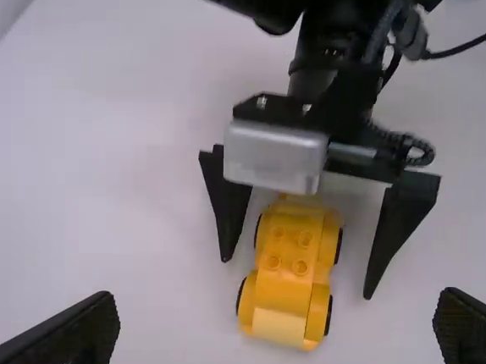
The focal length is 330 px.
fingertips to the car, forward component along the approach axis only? 8.5 cm
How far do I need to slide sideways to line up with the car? 0.5 cm right
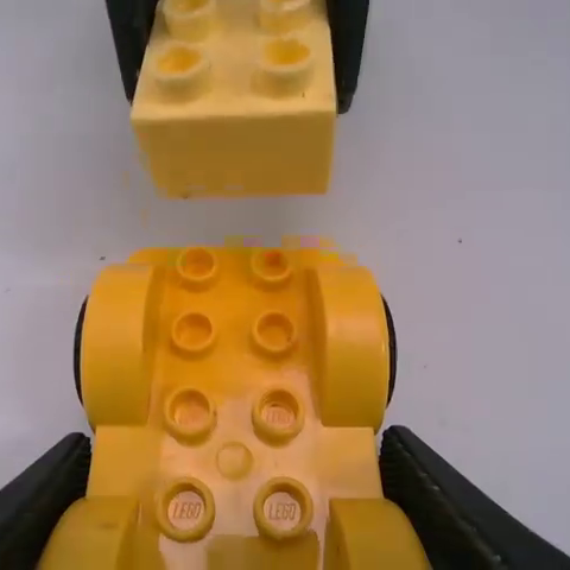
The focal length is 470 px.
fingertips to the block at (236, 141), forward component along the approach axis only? 0.9 cm
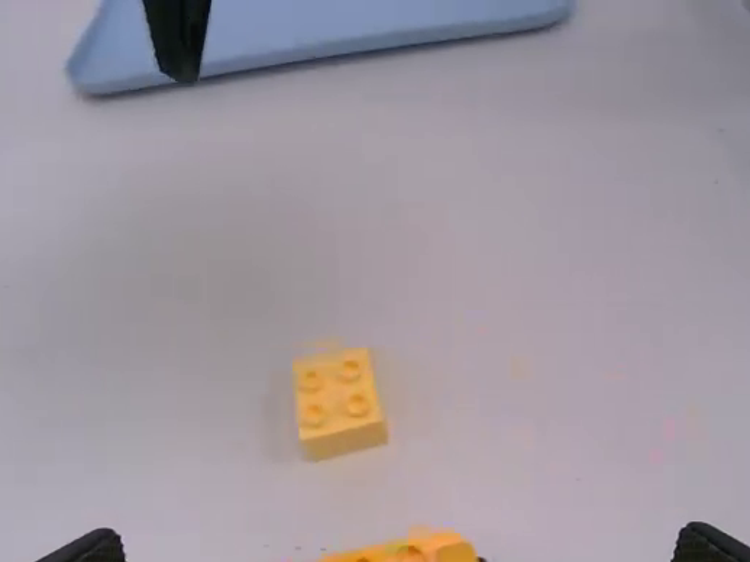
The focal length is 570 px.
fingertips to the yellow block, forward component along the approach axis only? 11.6 cm
